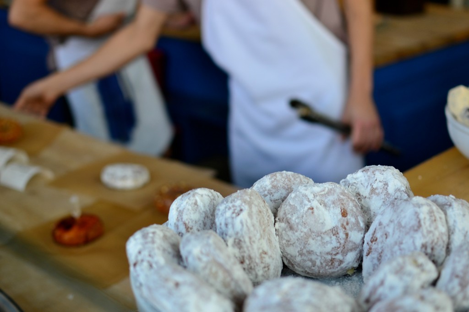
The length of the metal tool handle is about 24.2 cm.
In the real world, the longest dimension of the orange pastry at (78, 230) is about 7.9 cm.
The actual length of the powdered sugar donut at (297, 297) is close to 10.2 cm.
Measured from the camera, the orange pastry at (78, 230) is 114.9 cm away.
